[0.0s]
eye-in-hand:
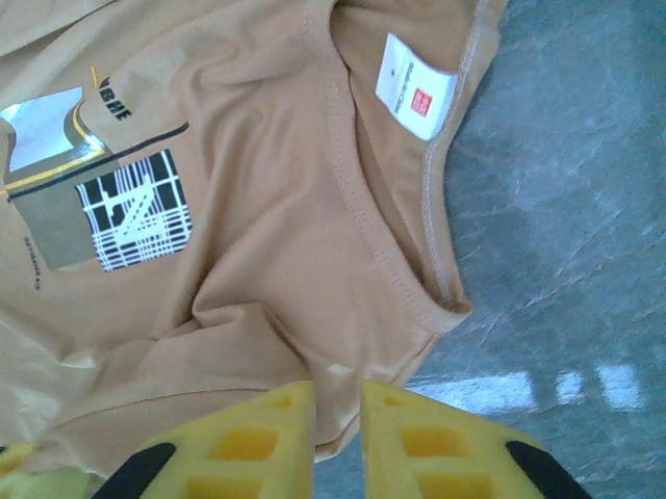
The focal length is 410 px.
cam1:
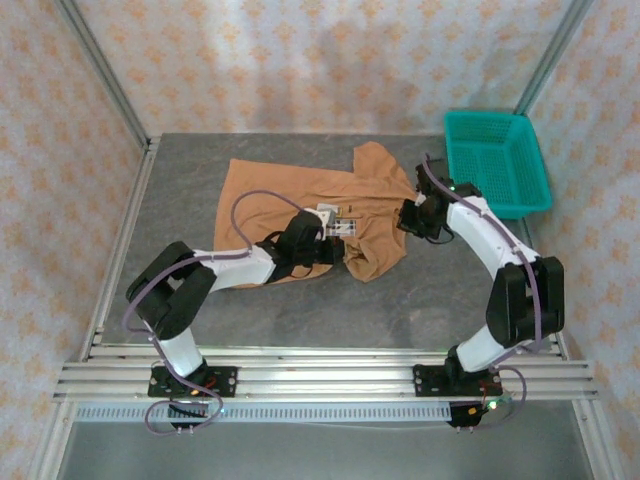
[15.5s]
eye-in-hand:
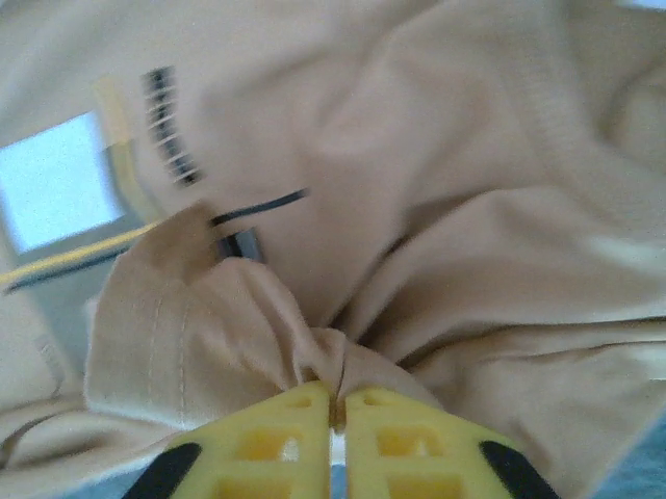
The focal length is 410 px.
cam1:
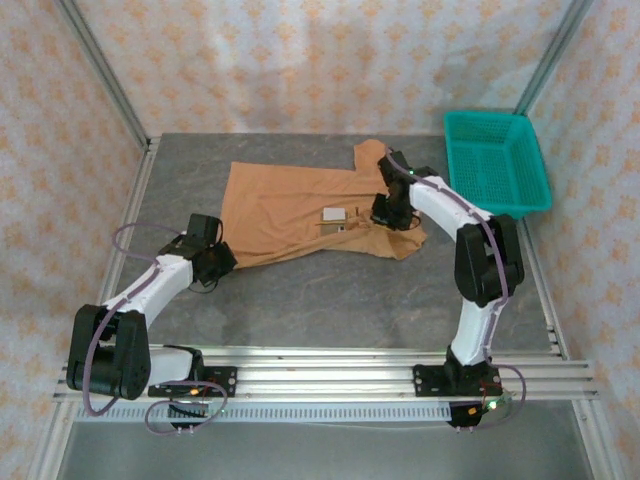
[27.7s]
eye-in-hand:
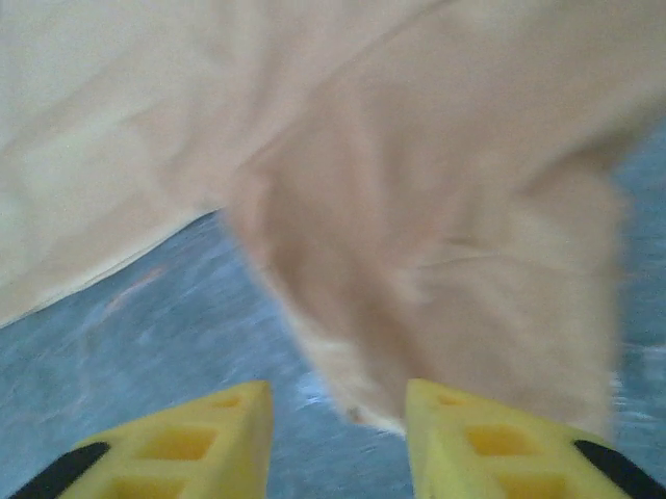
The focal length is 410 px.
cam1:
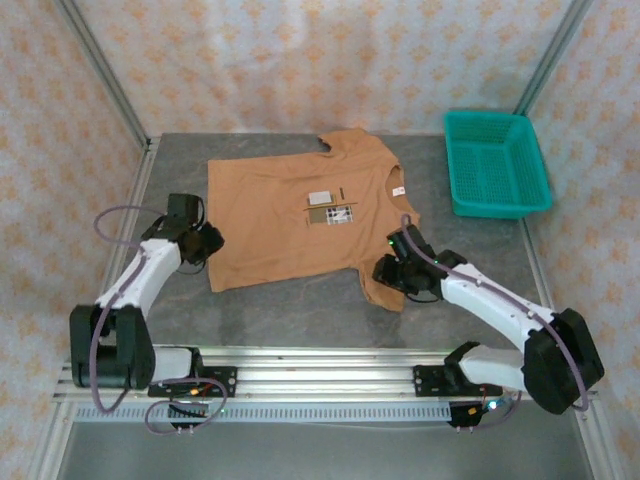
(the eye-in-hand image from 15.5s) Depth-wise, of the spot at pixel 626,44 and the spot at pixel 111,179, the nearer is the spot at pixel 626,44.
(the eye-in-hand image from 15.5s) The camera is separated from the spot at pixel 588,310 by 0.126 metres.
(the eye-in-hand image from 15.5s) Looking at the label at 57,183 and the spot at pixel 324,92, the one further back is the label at 57,183.
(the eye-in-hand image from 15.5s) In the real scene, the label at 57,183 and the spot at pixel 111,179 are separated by 0.028 metres, point to point.
